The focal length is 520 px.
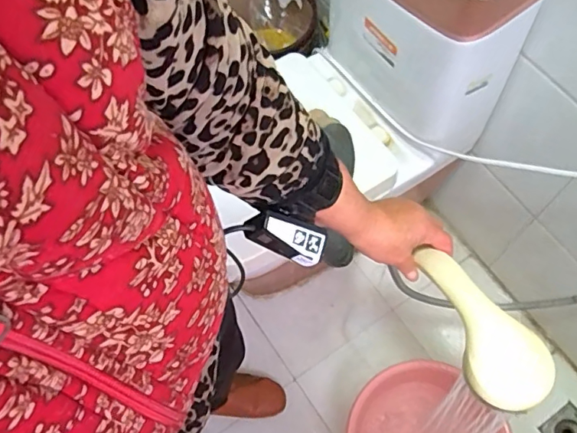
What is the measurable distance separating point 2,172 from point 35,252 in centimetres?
3.0

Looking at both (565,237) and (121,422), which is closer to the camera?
(121,422)

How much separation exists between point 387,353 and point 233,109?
1041mm

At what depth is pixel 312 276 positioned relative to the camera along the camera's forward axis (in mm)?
1332

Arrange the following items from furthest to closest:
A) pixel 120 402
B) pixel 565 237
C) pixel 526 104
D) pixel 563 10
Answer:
pixel 565 237 > pixel 526 104 > pixel 563 10 > pixel 120 402

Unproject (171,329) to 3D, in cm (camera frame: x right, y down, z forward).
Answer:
(-5.3, 5.2, 23.4)

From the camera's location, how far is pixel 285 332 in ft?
4.240

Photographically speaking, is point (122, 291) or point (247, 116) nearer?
point (122, 291)

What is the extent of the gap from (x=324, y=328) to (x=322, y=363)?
88mm

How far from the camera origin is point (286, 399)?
1224mm

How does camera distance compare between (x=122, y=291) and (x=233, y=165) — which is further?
(x=233, y=165)

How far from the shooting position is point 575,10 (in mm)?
777

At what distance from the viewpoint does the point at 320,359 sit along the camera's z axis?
126.1 cm

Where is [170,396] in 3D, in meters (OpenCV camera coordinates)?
(-0.058, 0.089, 0.252)

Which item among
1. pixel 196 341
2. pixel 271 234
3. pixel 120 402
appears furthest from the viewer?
pixel 271 234

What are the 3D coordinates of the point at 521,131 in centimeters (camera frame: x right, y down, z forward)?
(42.9, -15.4, 96.0)

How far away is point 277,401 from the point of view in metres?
1.192

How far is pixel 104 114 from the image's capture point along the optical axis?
0.155 m

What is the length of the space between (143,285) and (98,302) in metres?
0.021

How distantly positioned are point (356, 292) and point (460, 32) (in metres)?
0.727

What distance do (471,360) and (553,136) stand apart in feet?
1.897

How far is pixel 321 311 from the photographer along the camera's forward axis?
131.2 cm

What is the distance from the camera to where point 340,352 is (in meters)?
1.264
